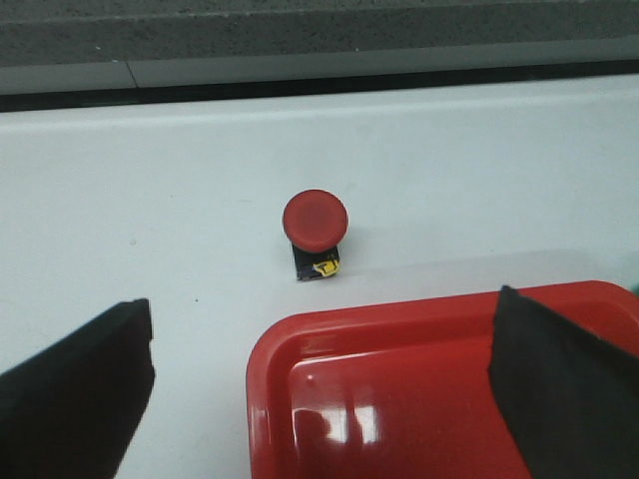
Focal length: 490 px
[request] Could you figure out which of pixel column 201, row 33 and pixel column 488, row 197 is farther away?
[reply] Pixel column 488, row 197
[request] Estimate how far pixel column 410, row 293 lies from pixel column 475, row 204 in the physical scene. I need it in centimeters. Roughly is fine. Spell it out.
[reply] Nine centimetres
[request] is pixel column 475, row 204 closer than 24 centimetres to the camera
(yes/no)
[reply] No
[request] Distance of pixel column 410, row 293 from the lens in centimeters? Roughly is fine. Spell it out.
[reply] Thirty-five centimetres
